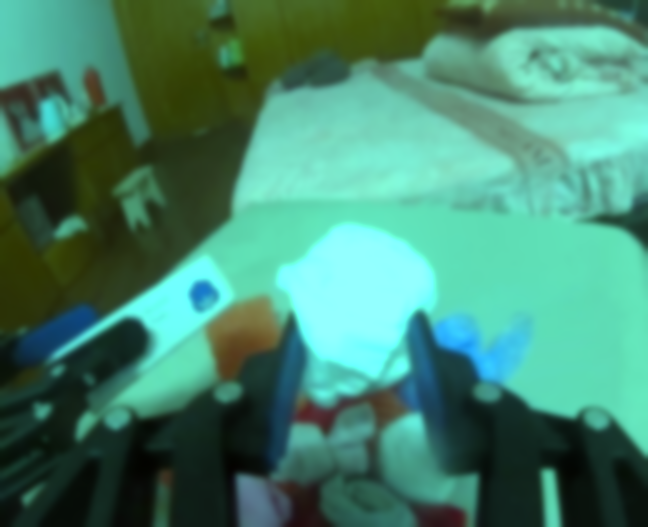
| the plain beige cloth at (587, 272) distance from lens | 12 inches |
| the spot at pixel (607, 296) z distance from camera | 11 inches |
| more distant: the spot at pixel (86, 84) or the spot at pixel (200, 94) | The spot at pixel (200, 94) |
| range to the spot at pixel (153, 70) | 122 inches |
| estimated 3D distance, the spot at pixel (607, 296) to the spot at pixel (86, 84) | 110 inches |
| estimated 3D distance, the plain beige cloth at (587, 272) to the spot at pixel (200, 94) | 148 inches |
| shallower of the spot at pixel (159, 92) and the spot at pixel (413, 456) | The spot at pixel (413, 456) |
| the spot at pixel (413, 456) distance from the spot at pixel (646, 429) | 7 inches |
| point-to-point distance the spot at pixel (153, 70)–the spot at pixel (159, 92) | 10 inches |
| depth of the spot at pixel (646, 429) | 7 inches |
